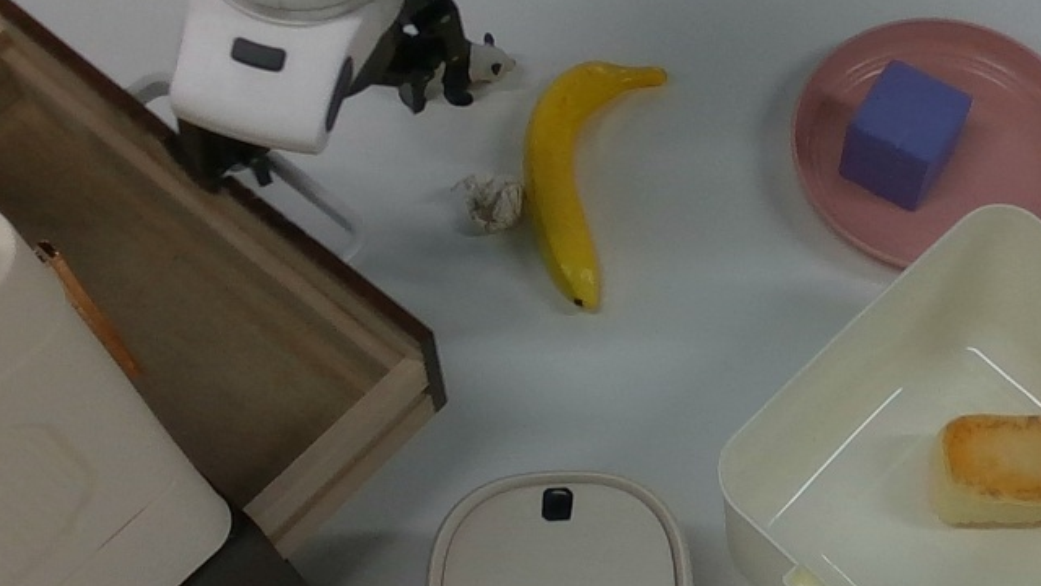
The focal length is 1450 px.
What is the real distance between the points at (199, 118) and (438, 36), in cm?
17.5
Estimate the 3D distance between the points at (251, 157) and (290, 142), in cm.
15.7
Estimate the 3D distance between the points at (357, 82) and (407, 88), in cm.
12.3
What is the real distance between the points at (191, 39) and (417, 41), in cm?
19.1
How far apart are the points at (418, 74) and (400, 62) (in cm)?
2.0
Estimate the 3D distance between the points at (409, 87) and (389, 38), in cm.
11.5
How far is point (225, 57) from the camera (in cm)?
59.4
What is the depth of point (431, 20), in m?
0.728
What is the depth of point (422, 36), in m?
0.771
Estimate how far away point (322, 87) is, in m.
0.599
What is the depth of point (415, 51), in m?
0.771
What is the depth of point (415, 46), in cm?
77.1
